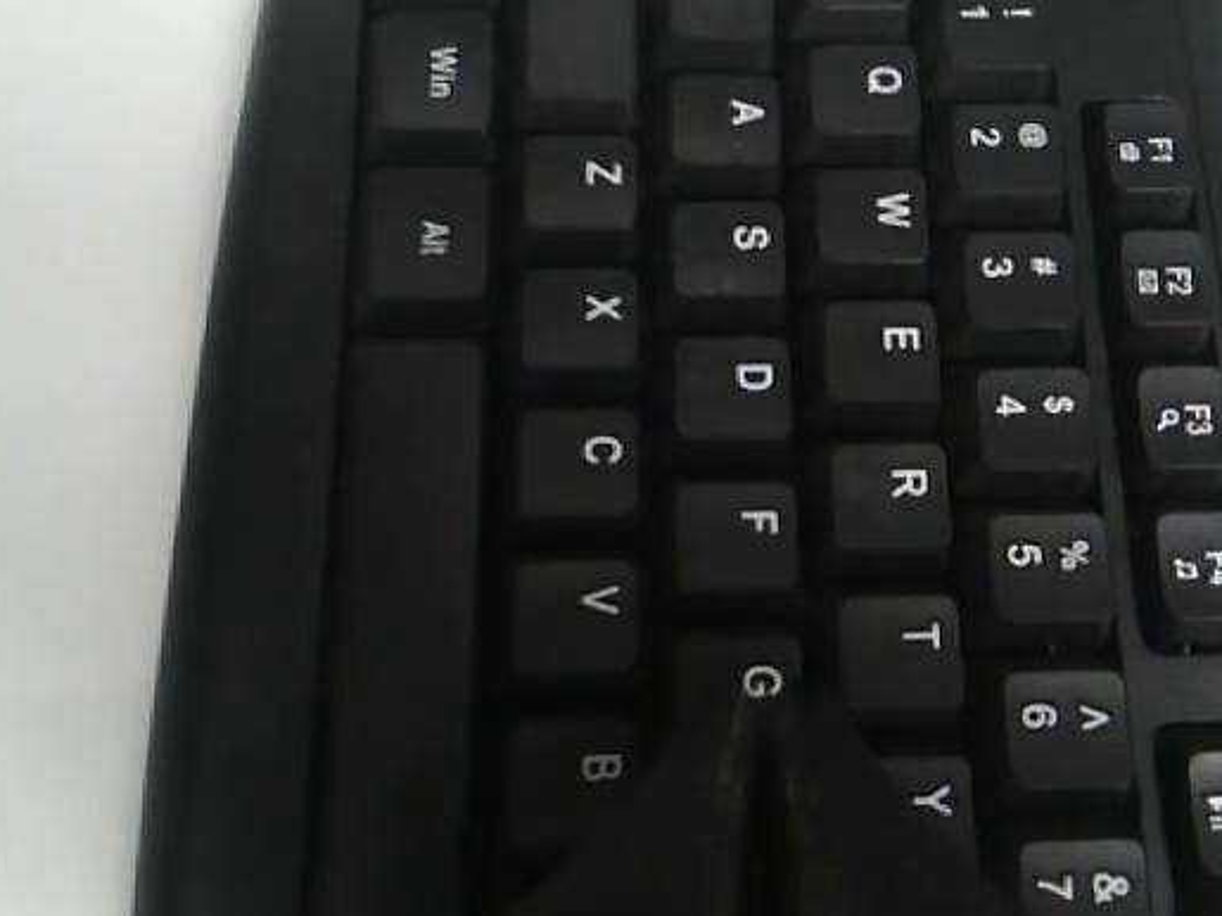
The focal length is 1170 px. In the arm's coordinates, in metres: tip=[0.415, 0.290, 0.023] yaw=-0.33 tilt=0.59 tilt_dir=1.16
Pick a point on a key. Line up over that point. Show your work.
Key: at (428, 58)
Where the gripper would land: (751, 823)
Offset right in the image ≈ -0.045 m
Offset up in the image ≈ 0.097 m
Image right, in the arm's axes = (cos(yaw), sin(yaw)) = (cos(-0.33), sin(-0.33)) = (0.946, -0.324)
Image up, in the arm's axes = (-sin(yaw), cos(yaw)) = (0.324, 0.946)
Move = offset right * image right + offset up * image up = -0.045 * (0.946, -0.324) + 0.097 * (0.324, 0.946) = (-0.011, 0.106) m
Goal = tip + move = (0.415, 0.290) + (-0.011, 0.106) = (0.404, 0.396) m
Length of the move = sqrt((-0.011)^2 + 0.106^2) = 0.107 m
Already lined up (within 0.02 m)? 0.107 >= 0.02, so no
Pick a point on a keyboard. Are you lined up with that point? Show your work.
Keyboard: at (691, 342)
Where the gripper would land: (751, 823)
Offset right in the image ≈ -0.009 m
Offset up in the image ≈ 0.058 m
Image right, in the arm's axes = (cos(yaw), sin(yaw)) = (cos(-0.33), sin(-0.33)) = (0.946, -0.324)
Image up, in the arm's axes = (-sin(yaw), cos(yaw)) = (0.324, 0.946)
Move = offset right * image right + offset up * image up = -0.009 * (0.946, -0.324) + 0.058 * (0.324, 0.946) = (0.010, 0.058) m
Goal = tip + move = (0.415, 0.290) + (0.010, 0.058) = (0.425, 0.348) m
Length of the move = sqrt(0.010^2 + 0.058^2) = 0.059 m
Lined up (within 0.02 m)? 0.059 >= 0.02, so no
